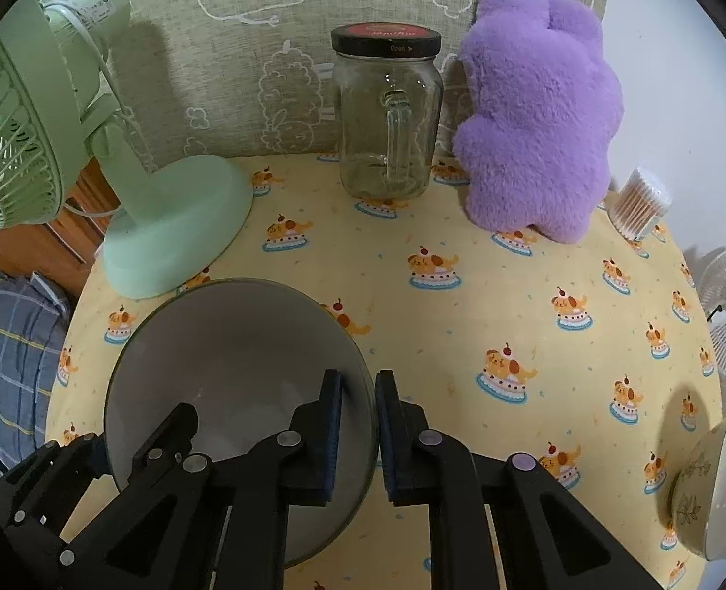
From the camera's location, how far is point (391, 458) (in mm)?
72

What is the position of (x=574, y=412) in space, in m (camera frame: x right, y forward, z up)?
(0.144, 0.156, -0.078)

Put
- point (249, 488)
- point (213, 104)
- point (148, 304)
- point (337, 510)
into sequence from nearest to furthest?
point (249, 488) → point (337, 510) → point (148, 304) → point (213, 104)

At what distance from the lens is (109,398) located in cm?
9.9

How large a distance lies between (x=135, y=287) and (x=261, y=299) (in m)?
0.162

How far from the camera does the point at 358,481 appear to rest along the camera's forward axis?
0.090 m

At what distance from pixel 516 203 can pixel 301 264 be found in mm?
165

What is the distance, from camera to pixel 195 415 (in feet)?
0.437

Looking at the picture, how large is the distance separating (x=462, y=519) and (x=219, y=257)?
234 mm

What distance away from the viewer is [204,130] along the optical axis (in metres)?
0.264

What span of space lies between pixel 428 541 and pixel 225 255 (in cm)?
24.4

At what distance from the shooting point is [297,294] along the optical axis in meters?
0.129

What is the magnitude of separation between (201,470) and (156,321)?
3.65 inches

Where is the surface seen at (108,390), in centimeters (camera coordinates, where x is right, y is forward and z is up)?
(-12.0, 10.0, -4.4)

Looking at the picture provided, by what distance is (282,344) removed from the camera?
0.462ft

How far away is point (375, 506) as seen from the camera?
138 millimetres

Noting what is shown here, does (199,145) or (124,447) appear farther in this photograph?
(199,145)

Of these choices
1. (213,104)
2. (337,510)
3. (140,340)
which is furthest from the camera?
(213,104)

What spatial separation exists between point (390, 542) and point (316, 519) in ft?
0.243

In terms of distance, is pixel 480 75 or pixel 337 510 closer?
pixel 337 510

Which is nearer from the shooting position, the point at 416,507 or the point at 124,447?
the point at 124,447

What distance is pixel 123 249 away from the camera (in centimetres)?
21.0

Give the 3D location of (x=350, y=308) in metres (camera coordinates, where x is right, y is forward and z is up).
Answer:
(-0.008, 0.198, -0.009)
